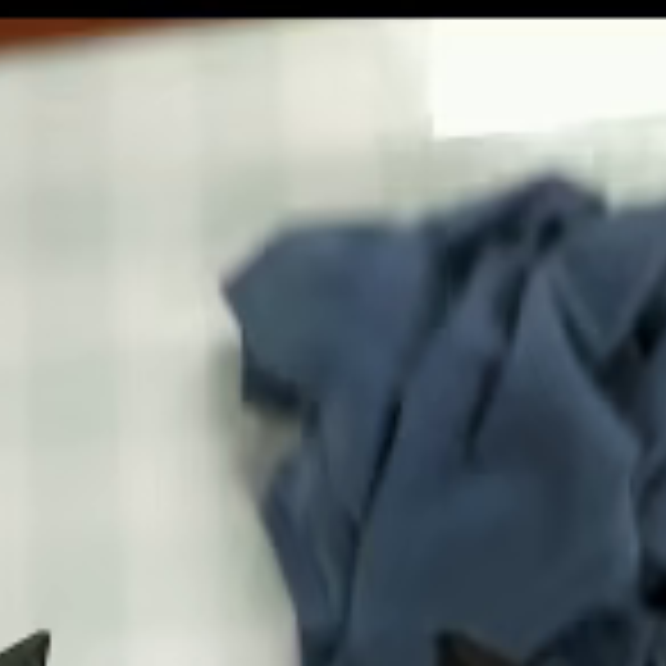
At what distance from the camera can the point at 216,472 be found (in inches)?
16.95

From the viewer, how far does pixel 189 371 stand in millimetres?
446

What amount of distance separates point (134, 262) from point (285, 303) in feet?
0.30

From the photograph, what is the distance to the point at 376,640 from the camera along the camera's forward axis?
36.9cm

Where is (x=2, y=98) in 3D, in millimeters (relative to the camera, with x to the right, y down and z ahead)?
(-155, -110, 495)

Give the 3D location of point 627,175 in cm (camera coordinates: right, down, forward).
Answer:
(12.5, -6.6, 47.3)

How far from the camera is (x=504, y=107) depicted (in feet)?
1.59

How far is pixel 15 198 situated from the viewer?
47.9 cm

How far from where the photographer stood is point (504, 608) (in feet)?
1.18

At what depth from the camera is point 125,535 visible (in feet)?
1.38

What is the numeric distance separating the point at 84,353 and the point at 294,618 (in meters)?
0.15

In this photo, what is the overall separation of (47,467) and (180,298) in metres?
0.09

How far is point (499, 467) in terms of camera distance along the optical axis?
36.8 cm

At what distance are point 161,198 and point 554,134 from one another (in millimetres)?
174

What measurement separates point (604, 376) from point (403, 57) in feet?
0.62

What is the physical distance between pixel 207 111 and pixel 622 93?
0.598 ft

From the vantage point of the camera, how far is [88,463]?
0.43m

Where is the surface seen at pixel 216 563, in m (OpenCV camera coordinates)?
(-0.047, 0.093, 0.417)
